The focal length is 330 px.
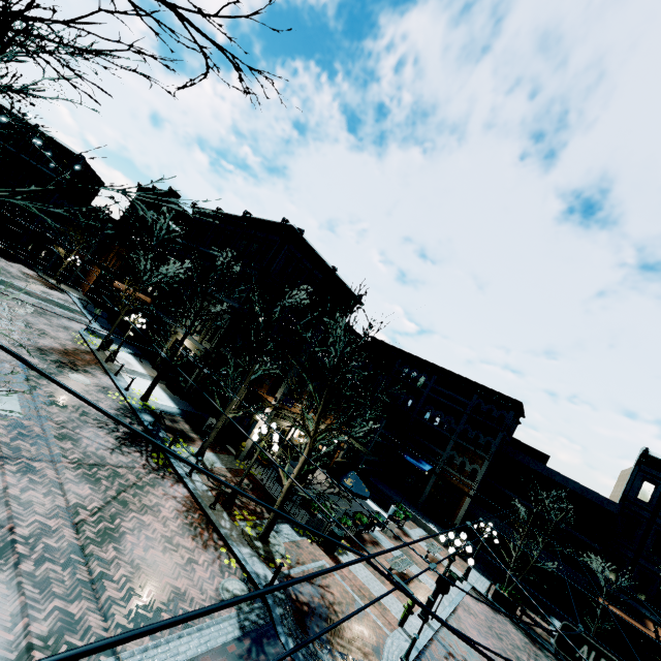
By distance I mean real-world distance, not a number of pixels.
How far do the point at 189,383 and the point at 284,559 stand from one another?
14109 mm

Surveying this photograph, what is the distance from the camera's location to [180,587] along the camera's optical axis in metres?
8.57

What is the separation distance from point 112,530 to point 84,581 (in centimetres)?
184

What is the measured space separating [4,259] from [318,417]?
1603 inches

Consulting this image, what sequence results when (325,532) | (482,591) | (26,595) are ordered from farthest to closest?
1. (482,591)
2. (325,532)
3. (26,595)

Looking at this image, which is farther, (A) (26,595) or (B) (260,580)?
(B) (260,580)

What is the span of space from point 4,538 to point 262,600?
21.7 feet

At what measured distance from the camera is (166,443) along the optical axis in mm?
15180

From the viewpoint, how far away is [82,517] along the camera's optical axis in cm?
891

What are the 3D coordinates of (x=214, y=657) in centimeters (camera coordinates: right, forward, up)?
(-258, 734, -726)

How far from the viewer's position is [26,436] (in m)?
10.7

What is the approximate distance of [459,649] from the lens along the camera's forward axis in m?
13.0

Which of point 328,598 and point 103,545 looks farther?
point 328,598

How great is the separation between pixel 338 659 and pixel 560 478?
24.4m

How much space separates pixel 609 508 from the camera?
2377 centimetres

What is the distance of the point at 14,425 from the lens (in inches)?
430

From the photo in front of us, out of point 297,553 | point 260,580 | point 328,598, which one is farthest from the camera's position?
point 297,553

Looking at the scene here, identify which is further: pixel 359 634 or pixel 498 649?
pixel 498 649

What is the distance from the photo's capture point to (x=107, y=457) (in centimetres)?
1209

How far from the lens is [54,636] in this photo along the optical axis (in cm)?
607

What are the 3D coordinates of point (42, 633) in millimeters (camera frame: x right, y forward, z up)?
(-5242, 6023, -5525)

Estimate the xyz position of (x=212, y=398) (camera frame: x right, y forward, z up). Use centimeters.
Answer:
(-857, 2394, -490)

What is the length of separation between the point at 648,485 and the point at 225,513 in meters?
30.0
